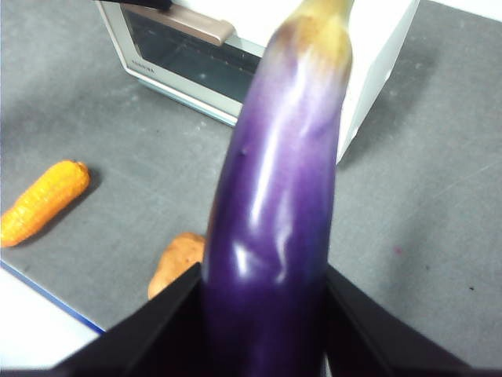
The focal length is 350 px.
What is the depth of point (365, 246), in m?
0.445
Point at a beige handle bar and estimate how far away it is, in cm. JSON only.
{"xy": [196, 25], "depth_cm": 36.2}
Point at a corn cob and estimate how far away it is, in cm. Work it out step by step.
Pixel: (43, 200)
Endpoints: (27, 188), (54, 218)
Size in pixels = √((54 - 27)² + (218 - 188)²) = 40 px
Real size ≈ 4.8 cm
Depth = focal length × real size / size in pixels = 350 × 4.8 / 40 = 42.0 cm
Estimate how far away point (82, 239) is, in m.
0.447
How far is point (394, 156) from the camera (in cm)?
51.2
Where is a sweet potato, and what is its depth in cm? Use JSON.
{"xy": [176, 263], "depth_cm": 38.2}
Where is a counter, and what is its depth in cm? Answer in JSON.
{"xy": [423, 196], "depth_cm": 47.9}
